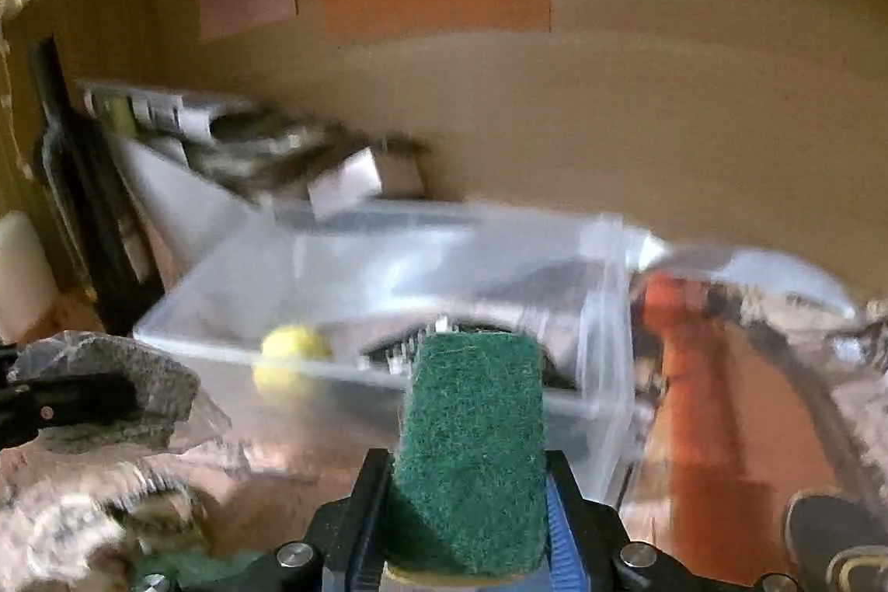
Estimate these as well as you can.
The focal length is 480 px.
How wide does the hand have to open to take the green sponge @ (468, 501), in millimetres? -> About 35 millimetres.
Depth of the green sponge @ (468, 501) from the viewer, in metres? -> About 0.102 metres.
